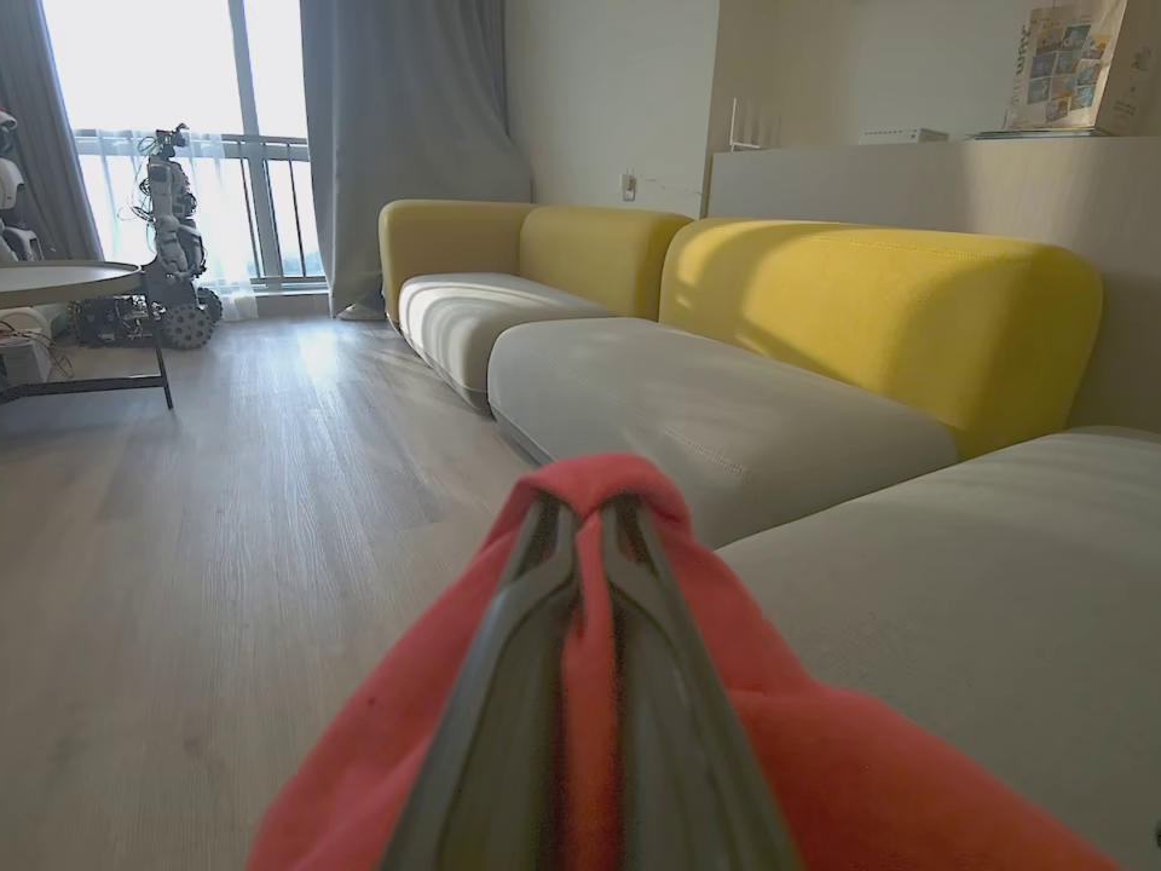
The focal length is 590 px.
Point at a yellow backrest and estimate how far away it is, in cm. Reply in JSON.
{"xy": [948, 318], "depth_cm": 113.4}
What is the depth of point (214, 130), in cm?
304.2
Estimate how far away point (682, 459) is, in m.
0.988
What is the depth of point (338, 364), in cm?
250.4
